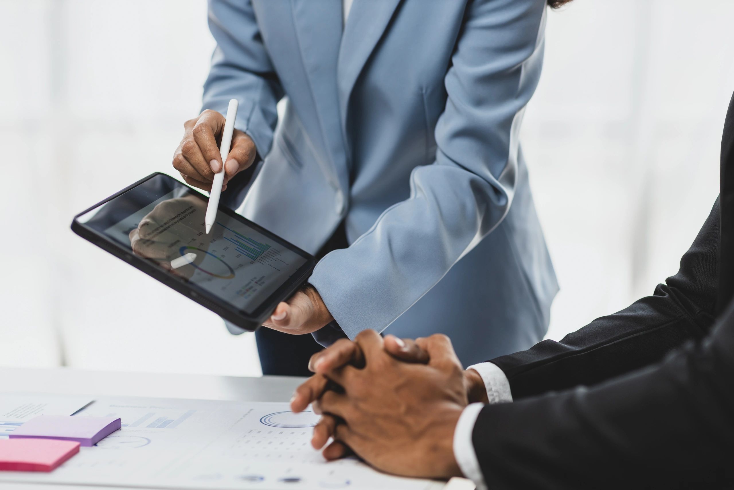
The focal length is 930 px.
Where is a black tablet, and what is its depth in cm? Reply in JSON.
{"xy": [197, 255], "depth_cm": 85.5}
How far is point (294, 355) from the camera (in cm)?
120.0
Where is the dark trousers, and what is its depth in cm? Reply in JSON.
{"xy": [293, 345], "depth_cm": 119.8}
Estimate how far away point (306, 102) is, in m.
1.103
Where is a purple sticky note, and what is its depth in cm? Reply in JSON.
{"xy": [67, 428], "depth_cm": 84.9}
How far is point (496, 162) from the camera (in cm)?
102.9
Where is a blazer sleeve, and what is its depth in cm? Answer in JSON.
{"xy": [628, 329], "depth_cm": 92.5}
